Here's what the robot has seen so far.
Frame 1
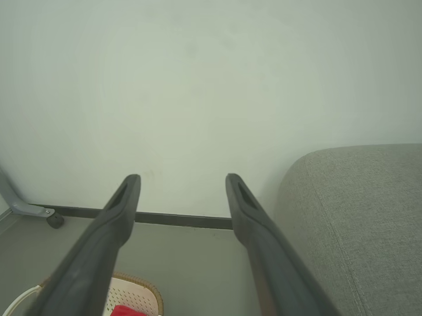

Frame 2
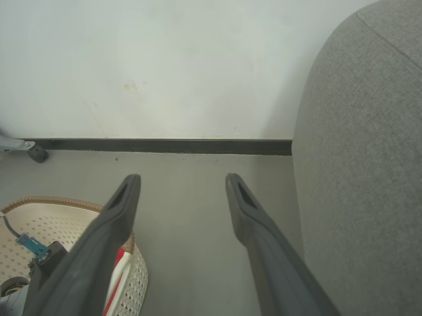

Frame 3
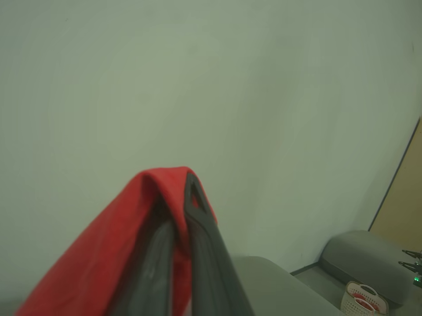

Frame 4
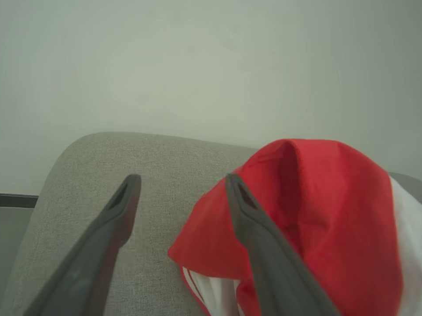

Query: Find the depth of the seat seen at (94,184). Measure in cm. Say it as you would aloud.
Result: Twenty-four centimetres.
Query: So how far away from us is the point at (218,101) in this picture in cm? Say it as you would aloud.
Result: Forty-six centimetres.
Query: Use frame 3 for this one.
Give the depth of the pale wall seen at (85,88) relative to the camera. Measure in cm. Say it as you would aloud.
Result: Thirty-one centimetres.
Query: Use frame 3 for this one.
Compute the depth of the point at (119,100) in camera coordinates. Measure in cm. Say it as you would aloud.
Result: Thirty-four centimetres.
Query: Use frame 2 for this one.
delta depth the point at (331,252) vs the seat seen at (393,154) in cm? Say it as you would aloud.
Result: Five centimetres.
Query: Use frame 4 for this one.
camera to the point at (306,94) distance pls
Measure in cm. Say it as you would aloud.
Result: Forty-seven centimetres.
